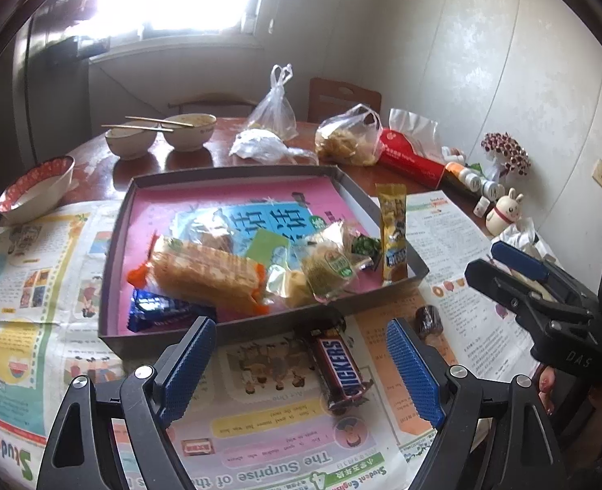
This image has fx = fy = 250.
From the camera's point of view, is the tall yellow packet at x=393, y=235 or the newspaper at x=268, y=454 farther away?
The tall yellow packet.

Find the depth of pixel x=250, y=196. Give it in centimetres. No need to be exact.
32 centimetres.

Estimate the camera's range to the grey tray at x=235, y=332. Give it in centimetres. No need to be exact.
17 centimetres.

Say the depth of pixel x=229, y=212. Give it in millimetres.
291 millimetres.

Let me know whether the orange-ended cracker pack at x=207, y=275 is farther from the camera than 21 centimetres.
Nope.

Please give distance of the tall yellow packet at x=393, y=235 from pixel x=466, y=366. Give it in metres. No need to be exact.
0.16 metres.

